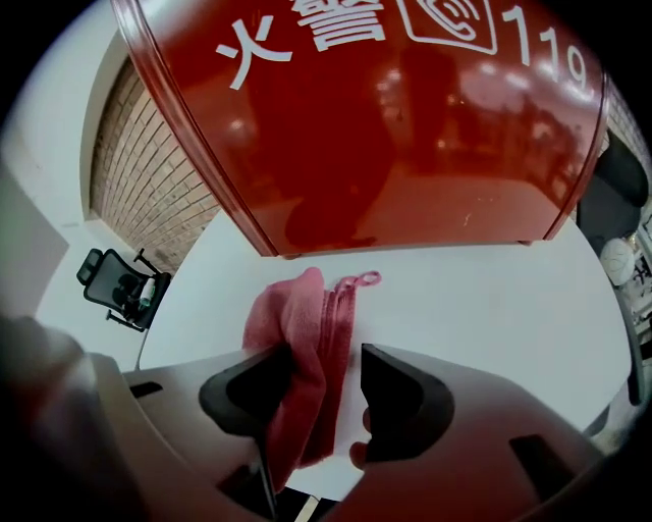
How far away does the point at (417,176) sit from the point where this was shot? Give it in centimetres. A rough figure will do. That's 8 centimetres.
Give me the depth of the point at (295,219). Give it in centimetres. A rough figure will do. Maybe 12 centimetres.
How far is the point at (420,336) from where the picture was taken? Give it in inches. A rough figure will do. Depth: 4 inches.
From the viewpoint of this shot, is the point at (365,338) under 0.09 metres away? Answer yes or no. No.
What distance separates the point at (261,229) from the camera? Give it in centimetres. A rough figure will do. I'd say 13 centimetres.
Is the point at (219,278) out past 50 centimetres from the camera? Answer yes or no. No.
